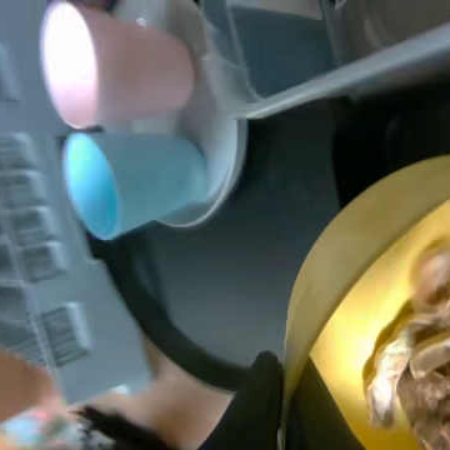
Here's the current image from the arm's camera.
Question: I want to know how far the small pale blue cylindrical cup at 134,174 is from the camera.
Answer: 0.272 meters

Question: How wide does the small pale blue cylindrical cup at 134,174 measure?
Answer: 0.066 meters

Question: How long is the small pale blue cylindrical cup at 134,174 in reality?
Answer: 0.105 meters

